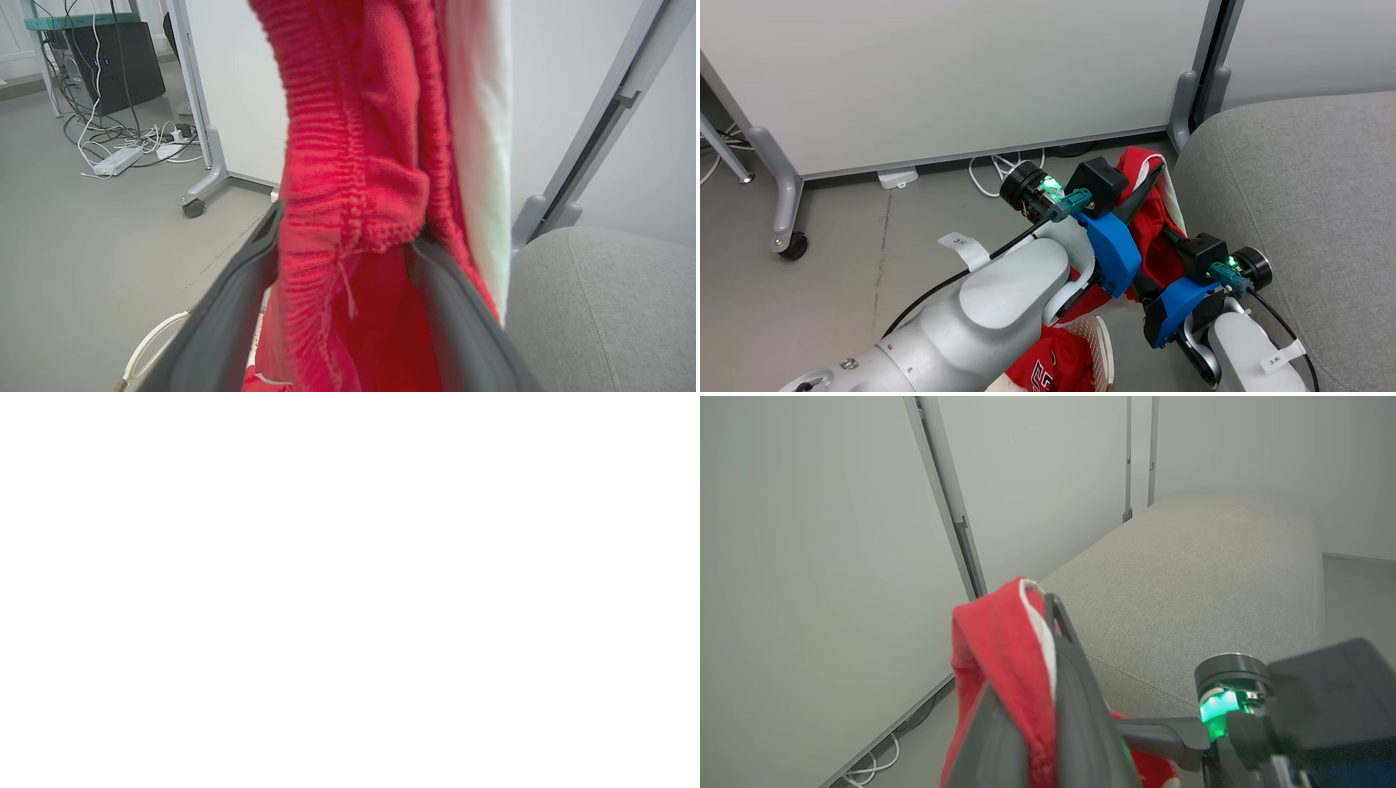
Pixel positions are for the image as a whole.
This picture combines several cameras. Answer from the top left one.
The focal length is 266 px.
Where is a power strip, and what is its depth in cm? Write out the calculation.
Location: (117, 162)
Edge pixels: (97, 175), (141, 148)
Size in the image = √((141 - 97)² + (175 - 148)²) = 52 px
Actual size ≈ 20.6 cm
Depth = focal length × actual size / size in the image = 266 × 20.6 / 52 = 105.4 cm
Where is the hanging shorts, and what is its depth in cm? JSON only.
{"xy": [348, 109], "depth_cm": 8.2}
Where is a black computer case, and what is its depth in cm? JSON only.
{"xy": [117, 61], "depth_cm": 144.2}
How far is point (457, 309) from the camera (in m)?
0.064
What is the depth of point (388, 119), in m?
0.080
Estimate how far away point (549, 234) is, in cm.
41.3
